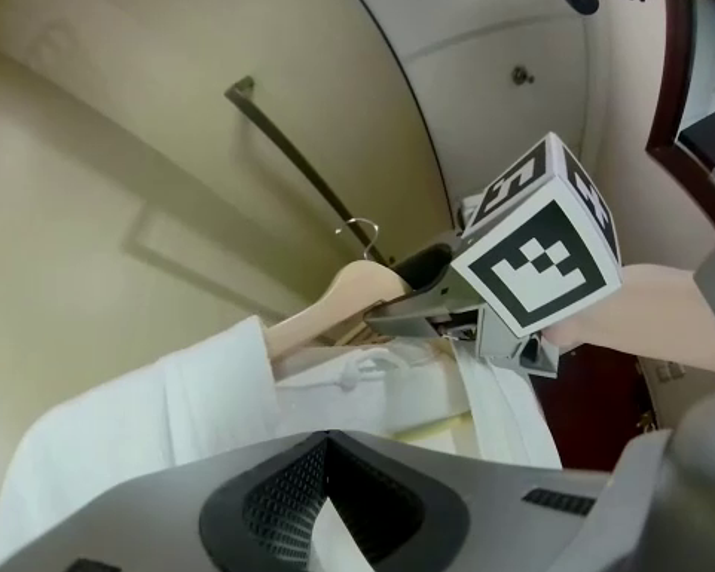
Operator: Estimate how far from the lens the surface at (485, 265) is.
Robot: Seen from the camera, the surface at (485, 265) lies at a depth of 4.2 inches.
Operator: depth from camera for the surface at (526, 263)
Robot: The estimated depth of the surface at (526, 263) from the camera is 3.7 inches.
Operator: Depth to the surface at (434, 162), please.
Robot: From the lens, the surface at (434, 162) is about 24.7 inches away.
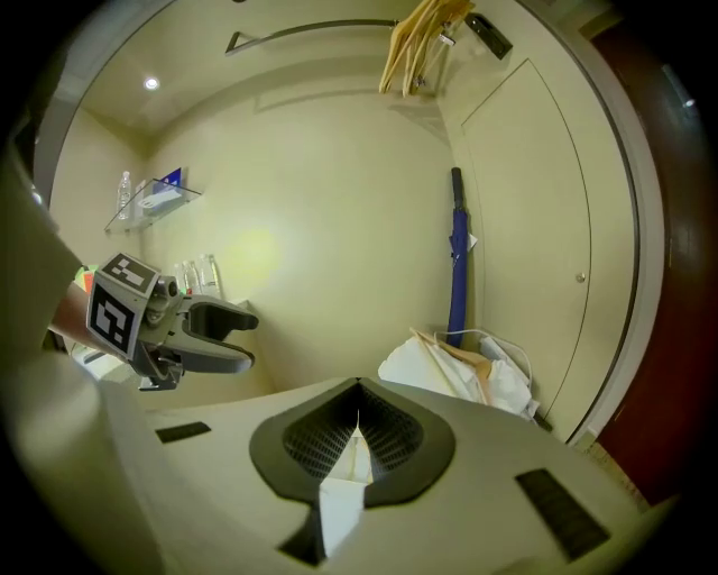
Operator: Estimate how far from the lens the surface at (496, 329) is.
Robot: Seen from the camera, the surface at (496, 329) lies at a depth of 19.5 inches.
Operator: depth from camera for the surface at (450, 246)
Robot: The estimated depth of the surface at (450, 246) from the camera is 23.8 inches.
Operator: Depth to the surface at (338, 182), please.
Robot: From the lens, the surface at (338, 182) is about 21.5 inches away.
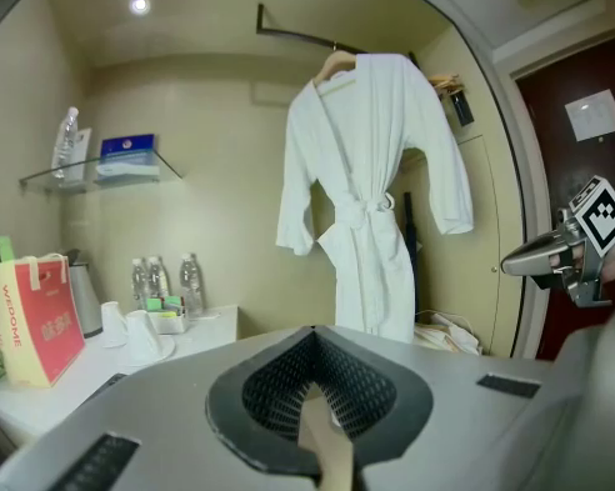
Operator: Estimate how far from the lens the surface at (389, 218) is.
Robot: Seen from the camera, the surface at (389, 218) lies at a depth of 17.2 inches.
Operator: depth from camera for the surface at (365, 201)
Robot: The estimated depth of the surface at (365, 201) from the camera is 18.6 inches.
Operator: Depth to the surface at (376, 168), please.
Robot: From the lens, the surface at (376, 168) is about 17.8 inches away.
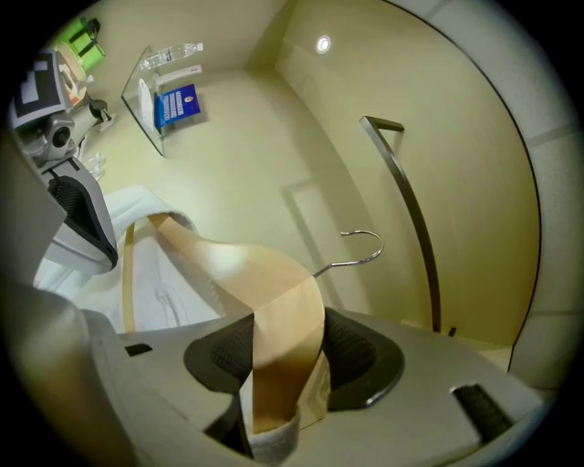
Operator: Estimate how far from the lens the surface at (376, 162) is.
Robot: Seen from the camera, the surface at (376, 162) lies at a depth of 16.7 inches.
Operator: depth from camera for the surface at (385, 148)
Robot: The estimated depth of the surface at (385, 148) from the camera is 8.9 inches.
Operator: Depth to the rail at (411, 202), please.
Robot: From the lens, the rail at (411, 202) is about 9.2 inches away.
